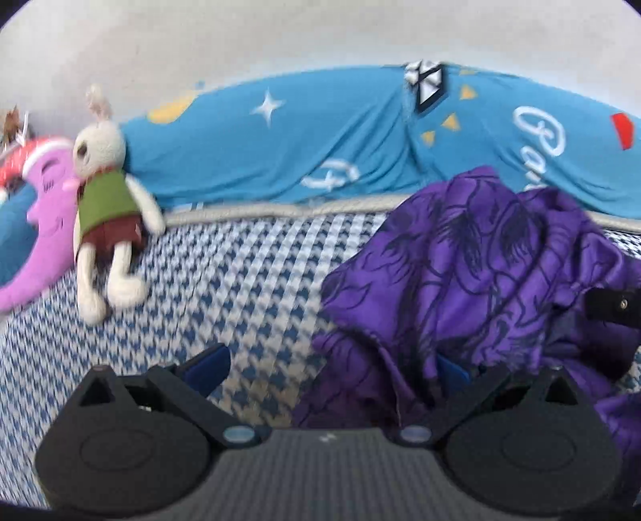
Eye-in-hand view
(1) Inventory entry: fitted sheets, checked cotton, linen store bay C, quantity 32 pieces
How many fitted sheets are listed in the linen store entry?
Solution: The entry lists 32 pieces.
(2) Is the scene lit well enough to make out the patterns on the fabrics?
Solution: Yes, the light is bright enough that the fabric patterns show clearly.
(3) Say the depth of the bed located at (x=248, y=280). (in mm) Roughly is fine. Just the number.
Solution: 296
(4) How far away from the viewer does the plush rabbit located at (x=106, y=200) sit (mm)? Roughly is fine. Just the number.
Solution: 326
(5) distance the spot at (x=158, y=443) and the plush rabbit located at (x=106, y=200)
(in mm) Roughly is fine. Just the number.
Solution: 413
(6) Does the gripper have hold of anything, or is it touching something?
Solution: The purple cloth is right up against the right-hand finger and may be touching it, but I can't tell whether it is being gripped.
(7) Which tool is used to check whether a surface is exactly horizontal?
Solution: A spirit level
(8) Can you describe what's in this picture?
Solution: A black gripper reaches over a blue-and-white patterned surface with a bunched purple cloth, a plush rabbit and a pink moon-shaped toy, in front of a blue printed cushion and a pale wall.
